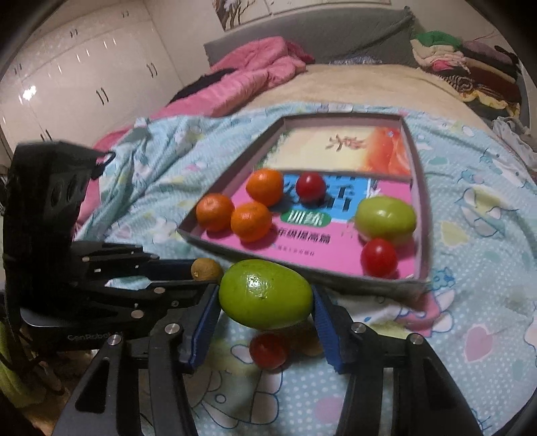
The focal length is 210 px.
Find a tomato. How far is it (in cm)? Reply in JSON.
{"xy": [379, 256], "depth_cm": 11.8}
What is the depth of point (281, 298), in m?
0.096
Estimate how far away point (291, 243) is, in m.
0.181
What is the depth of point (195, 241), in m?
0.189
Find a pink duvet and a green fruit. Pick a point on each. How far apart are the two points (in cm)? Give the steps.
Pink duvet: pixel (267, 62), depth ≈ 108.2 cm
Green fruit: pixel (261, 294), depth ≈ 9.6 cm
Offset in the image plane ≈ 124.9 cm
Depth offset = 108.2 - 9.6 = 98.6 cm
Distance = √(offset in the image plane² + depth offset²) = √(124.9² + 98.6²) = 159.1 cm
